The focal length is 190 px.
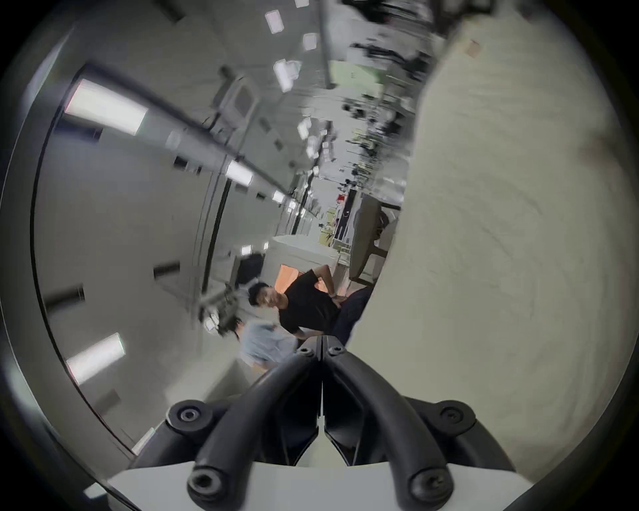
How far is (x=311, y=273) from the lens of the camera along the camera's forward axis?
148.7 cm

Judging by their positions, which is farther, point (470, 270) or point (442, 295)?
point (442, 295)

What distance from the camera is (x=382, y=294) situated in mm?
801

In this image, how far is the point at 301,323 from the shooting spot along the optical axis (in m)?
1.519

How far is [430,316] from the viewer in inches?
15.61

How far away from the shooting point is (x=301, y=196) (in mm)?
8329

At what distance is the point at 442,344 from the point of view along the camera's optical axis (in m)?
0.310

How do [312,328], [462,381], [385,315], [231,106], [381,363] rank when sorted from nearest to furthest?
[462,381] < [381,363] < [385,315] < [312,328] < [231,106]

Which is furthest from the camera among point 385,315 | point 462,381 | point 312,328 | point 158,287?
point 158,287

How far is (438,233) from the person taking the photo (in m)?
0.476

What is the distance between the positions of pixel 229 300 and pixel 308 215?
494.5 cm

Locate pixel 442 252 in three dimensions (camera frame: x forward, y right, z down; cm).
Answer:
(43.1, 32.4, -1.1)

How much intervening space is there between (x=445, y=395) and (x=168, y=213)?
5.996 meters

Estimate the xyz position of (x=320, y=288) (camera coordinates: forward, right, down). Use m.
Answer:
(1.567, 0.008, 0.274)

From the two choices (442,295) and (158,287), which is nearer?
(442,295)

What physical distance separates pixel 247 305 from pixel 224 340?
166.7 centimetres

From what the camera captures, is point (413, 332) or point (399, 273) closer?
point (413, 332)

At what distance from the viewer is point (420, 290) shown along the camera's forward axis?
1.611 feet

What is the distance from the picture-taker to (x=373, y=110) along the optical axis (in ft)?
12.285

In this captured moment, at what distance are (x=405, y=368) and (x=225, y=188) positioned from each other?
16.428 ft

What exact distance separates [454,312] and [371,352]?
0.423 meters

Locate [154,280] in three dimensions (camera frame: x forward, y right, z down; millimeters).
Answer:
(4037, -4772, 712)

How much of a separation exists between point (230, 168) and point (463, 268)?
14.624 ft
